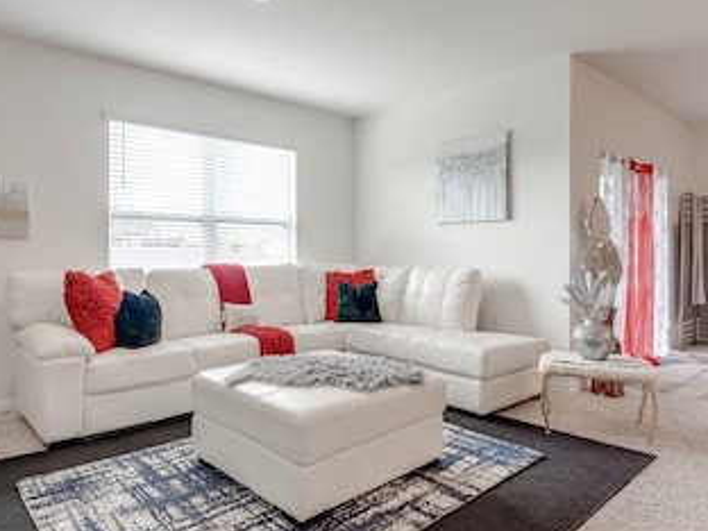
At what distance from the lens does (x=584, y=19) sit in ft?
10.5

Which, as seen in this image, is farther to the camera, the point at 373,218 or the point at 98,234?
the point at 373,218

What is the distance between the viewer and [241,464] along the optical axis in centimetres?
228

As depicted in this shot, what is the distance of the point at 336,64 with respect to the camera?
3977mm

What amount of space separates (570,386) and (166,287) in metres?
3.11

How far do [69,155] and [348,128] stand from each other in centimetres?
278

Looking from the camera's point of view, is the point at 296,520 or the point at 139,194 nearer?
the point at 296,520

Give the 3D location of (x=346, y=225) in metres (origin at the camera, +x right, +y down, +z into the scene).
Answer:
(-0.08, -0.43, 5.56)

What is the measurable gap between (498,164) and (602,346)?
5.70ft

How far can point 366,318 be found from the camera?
440 cm

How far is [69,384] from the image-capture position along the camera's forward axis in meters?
2.83

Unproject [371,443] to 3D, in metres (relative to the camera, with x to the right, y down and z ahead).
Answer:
(0.07, 0.76, 2.24)

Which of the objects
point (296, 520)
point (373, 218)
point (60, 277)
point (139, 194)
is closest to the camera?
point (296, 520)

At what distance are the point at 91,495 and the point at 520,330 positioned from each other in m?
3.12

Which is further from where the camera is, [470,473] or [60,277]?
[60,277]

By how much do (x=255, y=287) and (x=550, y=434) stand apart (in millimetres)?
2459

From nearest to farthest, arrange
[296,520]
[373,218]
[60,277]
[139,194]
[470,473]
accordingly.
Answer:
1. [296,520]
2. [470,473]
3. [60,277]
4. [139,194]
5. [373,218]

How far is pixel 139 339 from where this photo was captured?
327 centimetres

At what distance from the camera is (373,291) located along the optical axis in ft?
14.7

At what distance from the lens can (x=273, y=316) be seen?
14.2 ft

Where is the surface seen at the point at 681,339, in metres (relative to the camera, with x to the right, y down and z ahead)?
(3.68, 0.83, 5.85)

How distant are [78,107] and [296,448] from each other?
3102 mm

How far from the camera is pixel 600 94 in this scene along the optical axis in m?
4.18
